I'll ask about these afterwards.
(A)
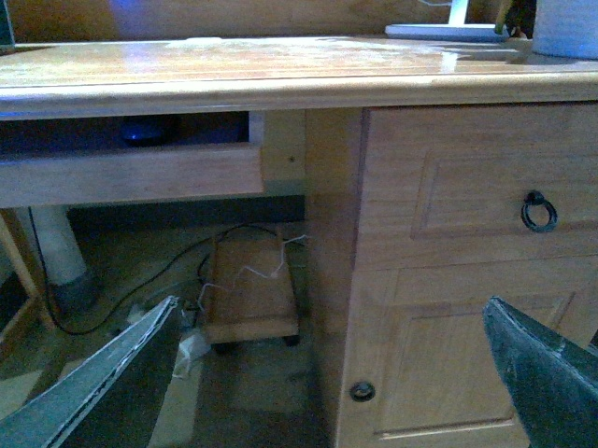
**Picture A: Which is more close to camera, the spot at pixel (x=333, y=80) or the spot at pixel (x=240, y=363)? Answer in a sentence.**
The spot at pixel (x=333, y=80) is in front.

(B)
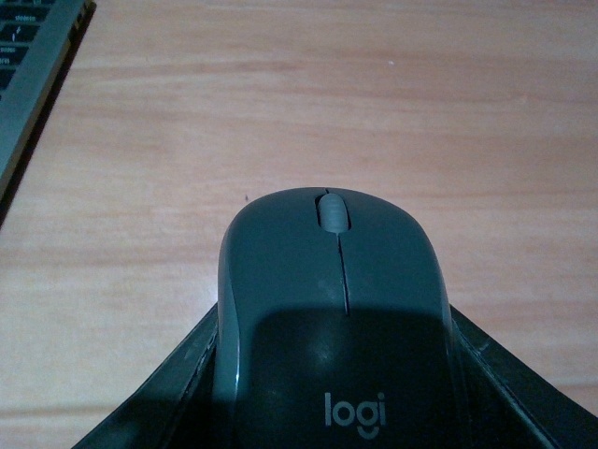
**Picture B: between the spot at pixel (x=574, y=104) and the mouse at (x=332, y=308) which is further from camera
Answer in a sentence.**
The spot at pixel (x=574, y=104) sits farther back.

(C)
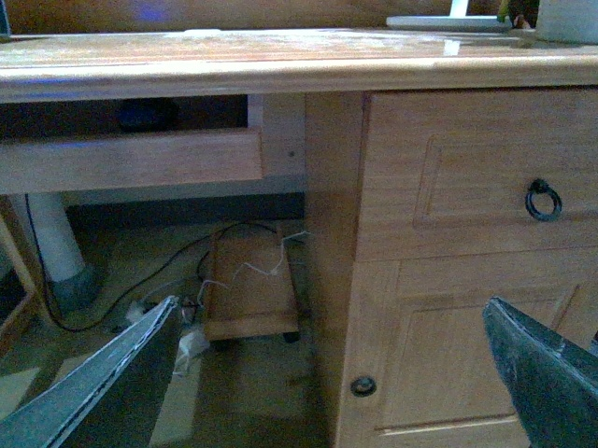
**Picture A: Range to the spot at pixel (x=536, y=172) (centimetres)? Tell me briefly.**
Approximately 38.9 cm.

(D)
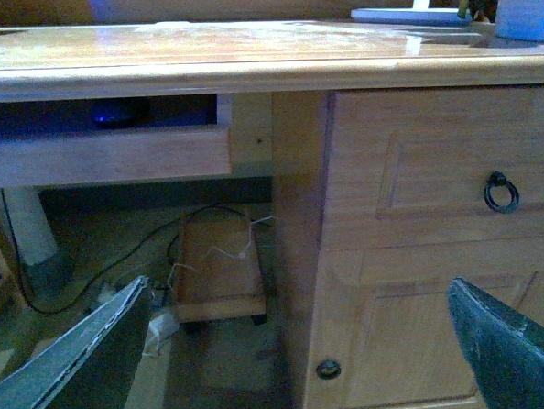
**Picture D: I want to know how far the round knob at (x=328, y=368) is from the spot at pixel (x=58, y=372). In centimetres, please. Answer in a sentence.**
My estimate is 58.7 cm.

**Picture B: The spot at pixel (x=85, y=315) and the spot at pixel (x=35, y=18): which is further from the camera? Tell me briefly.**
the spot at pixel (x=35, y=18)

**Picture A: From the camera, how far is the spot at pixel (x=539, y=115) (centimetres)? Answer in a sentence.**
Its depth is about 35.4 cm.

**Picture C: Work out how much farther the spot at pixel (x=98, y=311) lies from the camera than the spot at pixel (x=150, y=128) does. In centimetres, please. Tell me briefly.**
92.8 cm, approximately.

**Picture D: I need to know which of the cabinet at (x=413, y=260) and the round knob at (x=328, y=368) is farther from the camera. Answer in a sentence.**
The more distant is the round knob.

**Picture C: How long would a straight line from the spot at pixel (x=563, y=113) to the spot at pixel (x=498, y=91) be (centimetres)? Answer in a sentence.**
It comes to 7.4 cm.

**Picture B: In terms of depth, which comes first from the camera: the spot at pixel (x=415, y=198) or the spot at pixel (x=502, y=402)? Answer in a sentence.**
The spot at pixel (x=502, y=402) is nearer the lens.

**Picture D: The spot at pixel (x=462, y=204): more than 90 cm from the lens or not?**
No

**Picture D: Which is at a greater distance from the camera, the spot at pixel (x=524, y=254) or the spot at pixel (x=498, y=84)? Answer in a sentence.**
That's the spot at pixel (x=524, y=254).

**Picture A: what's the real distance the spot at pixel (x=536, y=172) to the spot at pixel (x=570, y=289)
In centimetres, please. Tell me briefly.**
Around 21.1 cm.

